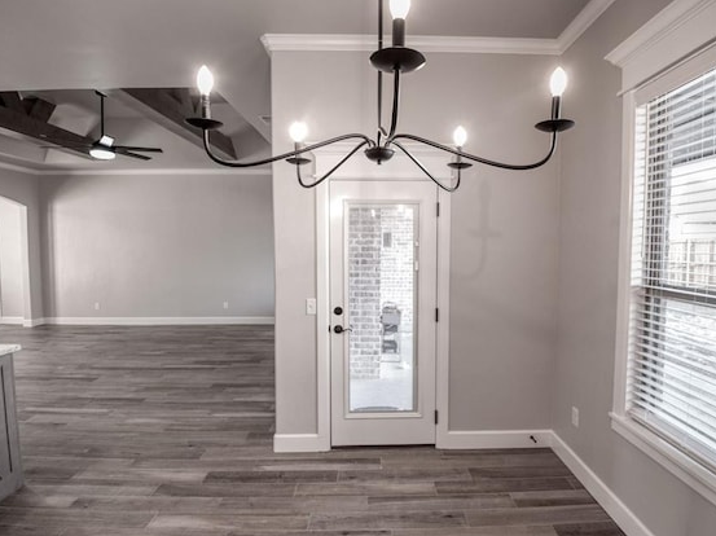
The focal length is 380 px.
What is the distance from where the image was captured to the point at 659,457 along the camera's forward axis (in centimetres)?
168

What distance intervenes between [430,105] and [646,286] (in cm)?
176

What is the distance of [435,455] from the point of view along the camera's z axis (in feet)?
8.87

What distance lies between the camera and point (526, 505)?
2.14 meters

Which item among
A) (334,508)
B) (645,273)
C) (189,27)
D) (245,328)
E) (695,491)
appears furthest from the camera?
(245,328)

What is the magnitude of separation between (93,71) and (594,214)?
12.9 ft

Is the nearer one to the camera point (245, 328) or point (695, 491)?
point (695, 491)

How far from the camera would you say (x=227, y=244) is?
748 centimetres

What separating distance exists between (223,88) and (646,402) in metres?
3.88

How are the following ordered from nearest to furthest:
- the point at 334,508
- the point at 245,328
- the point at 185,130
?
the point at 334,508, the point at 185,130, the point at 245,328

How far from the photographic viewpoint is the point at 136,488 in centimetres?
246

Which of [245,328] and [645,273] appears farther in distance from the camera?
[245,328]

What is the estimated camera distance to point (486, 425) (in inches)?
109

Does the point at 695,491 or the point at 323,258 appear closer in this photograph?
the point at 695,491

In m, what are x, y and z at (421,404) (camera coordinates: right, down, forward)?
(0.47, 1.01, 2.79)

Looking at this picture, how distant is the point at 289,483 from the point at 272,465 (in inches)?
10.4

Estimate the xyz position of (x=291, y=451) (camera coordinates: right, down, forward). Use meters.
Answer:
(-0.47, 1.34, 2.80)

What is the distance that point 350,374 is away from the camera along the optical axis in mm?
2810

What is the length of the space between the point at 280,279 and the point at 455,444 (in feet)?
5.76

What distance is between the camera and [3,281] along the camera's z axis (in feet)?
25.6

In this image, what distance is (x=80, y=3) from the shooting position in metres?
2.41

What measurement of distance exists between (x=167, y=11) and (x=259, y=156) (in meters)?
4.70

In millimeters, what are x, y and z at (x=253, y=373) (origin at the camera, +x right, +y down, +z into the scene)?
(-1271, 1296, 4747)
